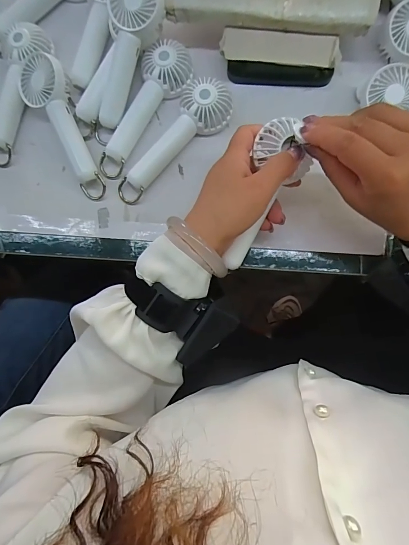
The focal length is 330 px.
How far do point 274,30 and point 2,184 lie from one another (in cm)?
35.1

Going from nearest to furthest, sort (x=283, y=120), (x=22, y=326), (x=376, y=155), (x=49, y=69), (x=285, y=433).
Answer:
(x=285, y=433) → (x=376, y=155) → (x=283, y=120) → (x=49, y=69) → (x=22, y=326)

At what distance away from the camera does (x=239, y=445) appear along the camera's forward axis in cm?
19.7

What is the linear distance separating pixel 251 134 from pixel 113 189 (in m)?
0.167

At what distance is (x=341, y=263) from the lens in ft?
1.156

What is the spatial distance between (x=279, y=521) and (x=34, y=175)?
40.2 centimetres

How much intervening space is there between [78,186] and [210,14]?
0.230m

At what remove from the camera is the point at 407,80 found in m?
0.328

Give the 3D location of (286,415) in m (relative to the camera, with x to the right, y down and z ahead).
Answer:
(0.056, 0.097, 0.223)

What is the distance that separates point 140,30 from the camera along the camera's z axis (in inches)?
13.27

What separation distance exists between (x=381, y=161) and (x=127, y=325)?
0.230 m

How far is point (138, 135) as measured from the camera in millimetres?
372

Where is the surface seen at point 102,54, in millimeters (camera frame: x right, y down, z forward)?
(-116, -248, 375)

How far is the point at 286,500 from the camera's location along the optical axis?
0.178 m

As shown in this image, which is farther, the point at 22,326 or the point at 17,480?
the point at 22,326

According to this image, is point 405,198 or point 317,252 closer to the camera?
point 405,198

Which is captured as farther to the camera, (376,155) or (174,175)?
(174,175)

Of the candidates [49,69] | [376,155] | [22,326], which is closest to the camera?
[376,155]

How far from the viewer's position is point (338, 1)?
1.062 ft

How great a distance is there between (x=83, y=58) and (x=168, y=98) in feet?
0.343

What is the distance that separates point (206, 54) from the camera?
381mm

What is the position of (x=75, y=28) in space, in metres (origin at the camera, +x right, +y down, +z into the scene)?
(-0.160, -0.304, 0.409)

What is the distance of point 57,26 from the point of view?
15.68 inches
